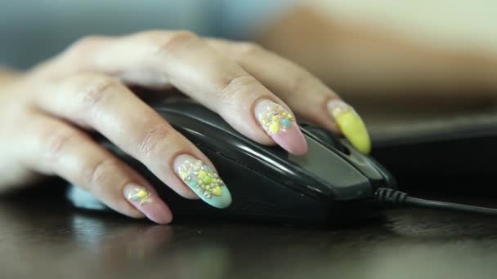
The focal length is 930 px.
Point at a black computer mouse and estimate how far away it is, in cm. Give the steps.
Pixel: (269, 174)
Opposite edges: (100, 140), (394, 187)
Span in the image = √((394 - 100)² + (187 - 140)²) = 298 px
Real span ≈ 9.8 cm
Depth = focal length · real span / span in the image = 930 · 9.8 / 298 = 30.6 cm
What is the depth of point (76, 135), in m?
0.363
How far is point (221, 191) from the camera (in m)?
0.308
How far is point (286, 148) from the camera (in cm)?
30.3
